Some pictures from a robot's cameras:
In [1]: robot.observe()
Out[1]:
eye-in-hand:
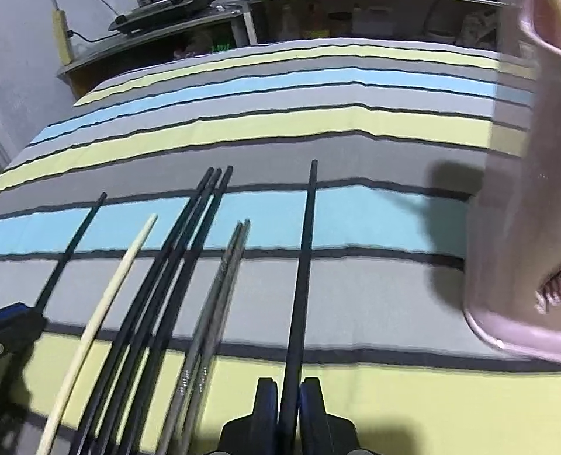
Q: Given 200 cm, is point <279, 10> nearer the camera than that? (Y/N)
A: Y
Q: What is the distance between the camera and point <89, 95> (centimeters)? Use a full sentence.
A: From the viewpoint of this photo, point <89, 95> is 50.4 cm away.
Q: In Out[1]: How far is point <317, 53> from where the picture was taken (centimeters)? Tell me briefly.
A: Point <317, 53> appears at a camera distance of 40.5 cm.
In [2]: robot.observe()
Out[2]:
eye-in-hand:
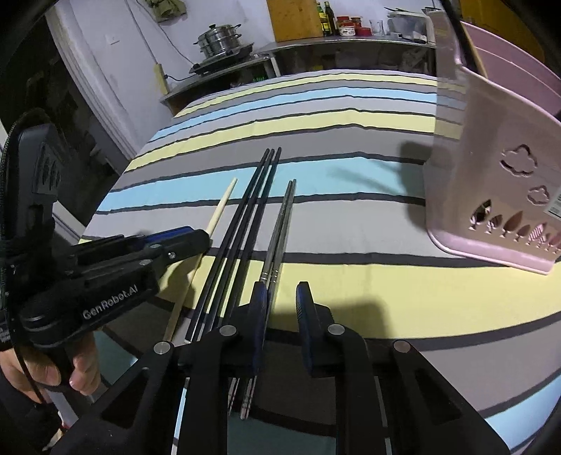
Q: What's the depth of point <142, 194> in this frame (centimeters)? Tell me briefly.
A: The z-distance from the camera to point <142, 194> is 26.2 cm.
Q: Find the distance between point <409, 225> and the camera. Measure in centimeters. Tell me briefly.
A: Point <409, 225> appears at a camera distance of 13.1 cm.
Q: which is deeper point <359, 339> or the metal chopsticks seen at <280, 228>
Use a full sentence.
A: Comparing the metal chopsticks seen at <280, 228> and point <359, 339>, the more distant object is the metal chopsticks seen at <280, 228>.
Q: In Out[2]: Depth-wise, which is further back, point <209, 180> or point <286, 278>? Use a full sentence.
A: Of point <209, 180> and point <286, 278>, the one with the larger depth is point <209, 180>.
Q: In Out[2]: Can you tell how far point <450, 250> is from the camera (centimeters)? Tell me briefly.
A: Looking through the camera, point <450, 250> is about 11.0 cm away.
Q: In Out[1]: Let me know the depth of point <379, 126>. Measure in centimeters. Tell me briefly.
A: The camera sees point <379, 126> at a depth of 24.6 cm.
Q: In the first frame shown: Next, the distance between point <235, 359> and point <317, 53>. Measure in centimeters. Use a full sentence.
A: A string stretched from point <235, 359> to point <317, 53> would measure 38.5 cm.
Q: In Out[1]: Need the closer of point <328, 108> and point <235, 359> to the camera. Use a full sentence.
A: Of point <235, 359> and point <328, 108>, the one nearer the lens is point <235, 359>.
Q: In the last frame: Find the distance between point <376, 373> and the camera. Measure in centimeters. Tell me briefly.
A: Point <376, 373> appears at a camera distance of 6.2 cm.
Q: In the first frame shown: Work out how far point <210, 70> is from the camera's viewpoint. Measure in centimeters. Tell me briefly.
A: The picture puts point <210, 70> at a depth of 42.4 cm.
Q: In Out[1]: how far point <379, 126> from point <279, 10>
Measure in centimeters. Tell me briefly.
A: The Euclidean distance from point <379, 126> to point <279, 10> measures 123.7 cm.
